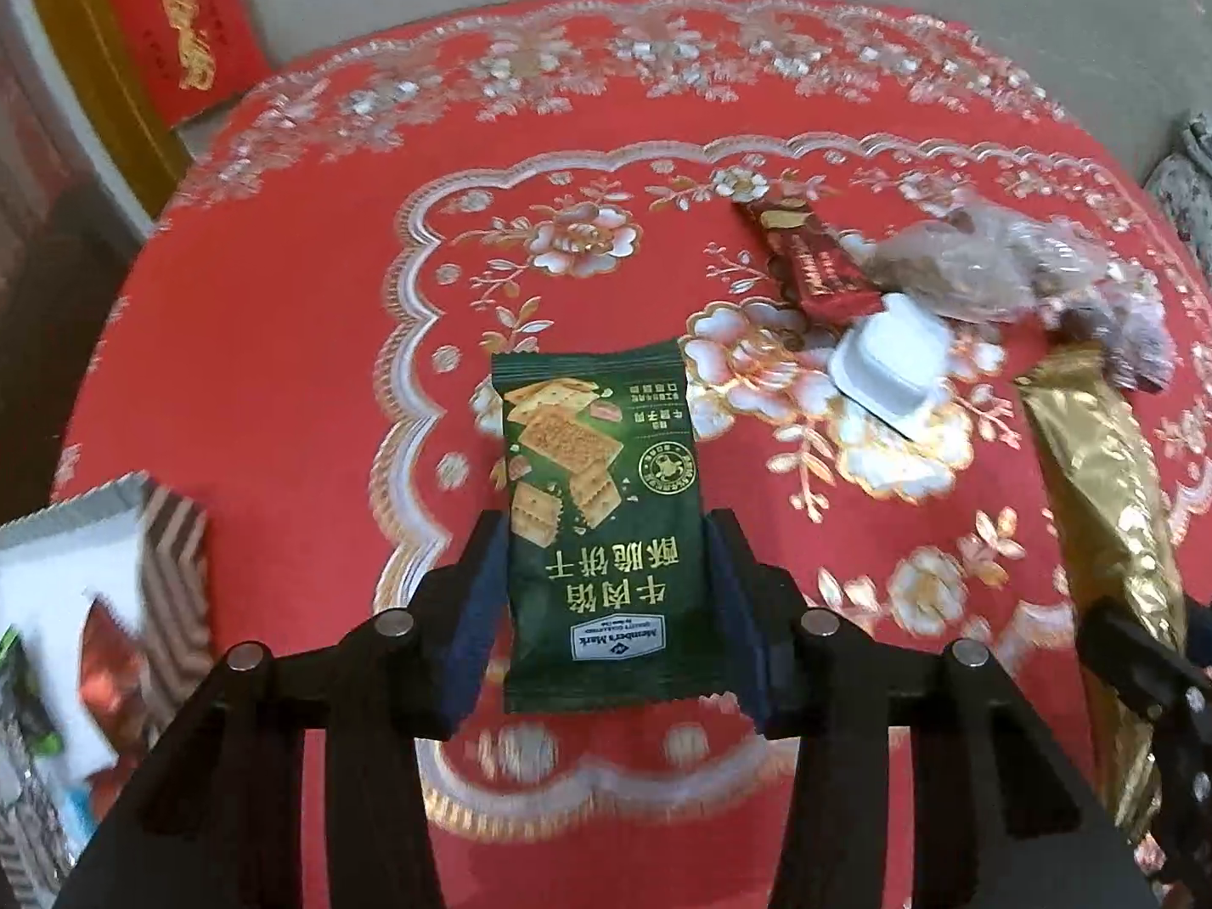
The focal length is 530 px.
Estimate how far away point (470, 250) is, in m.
0.22
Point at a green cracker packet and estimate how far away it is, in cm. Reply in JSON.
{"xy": [610, 595], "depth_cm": 11.1}
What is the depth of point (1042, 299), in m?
0.17
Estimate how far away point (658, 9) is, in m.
0.38
